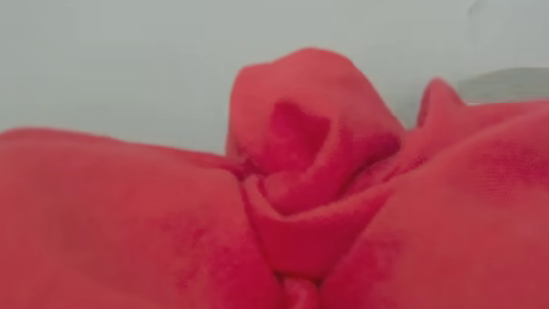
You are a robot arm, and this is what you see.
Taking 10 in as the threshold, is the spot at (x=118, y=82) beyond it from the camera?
Yes.
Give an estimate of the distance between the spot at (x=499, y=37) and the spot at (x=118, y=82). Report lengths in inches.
~23.1 in
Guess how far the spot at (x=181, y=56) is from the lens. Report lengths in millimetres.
Estimated at 525 mm.
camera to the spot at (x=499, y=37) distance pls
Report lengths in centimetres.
Its depth is about 76.3 cm.
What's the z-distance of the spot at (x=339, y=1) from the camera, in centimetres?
It's roughly 58.6 cm from the lens.
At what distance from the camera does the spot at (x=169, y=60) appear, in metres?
Depth: 0.522 m.
